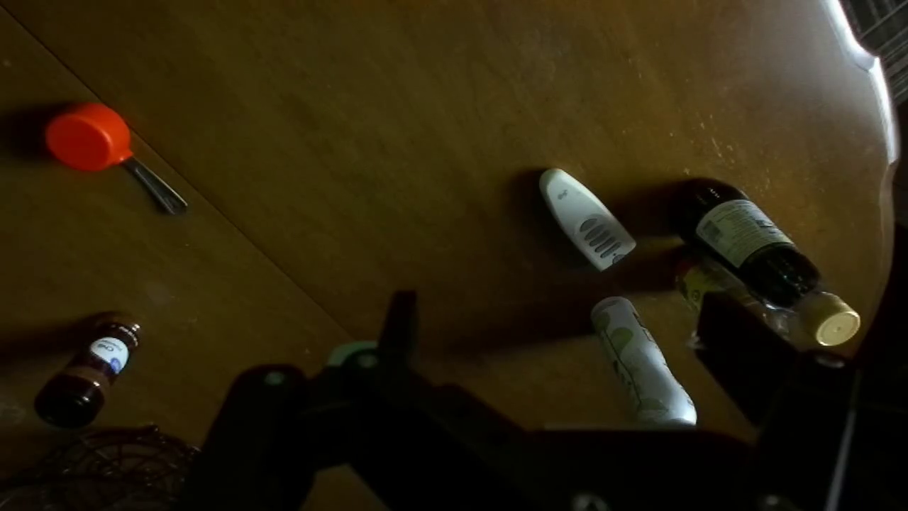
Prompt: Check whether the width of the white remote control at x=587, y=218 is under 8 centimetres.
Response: yes

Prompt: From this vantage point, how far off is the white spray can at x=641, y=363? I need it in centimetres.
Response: 52

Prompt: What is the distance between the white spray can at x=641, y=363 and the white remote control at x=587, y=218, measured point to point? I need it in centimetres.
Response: 16

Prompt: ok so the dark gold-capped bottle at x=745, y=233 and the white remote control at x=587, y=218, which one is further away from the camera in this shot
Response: white remote control

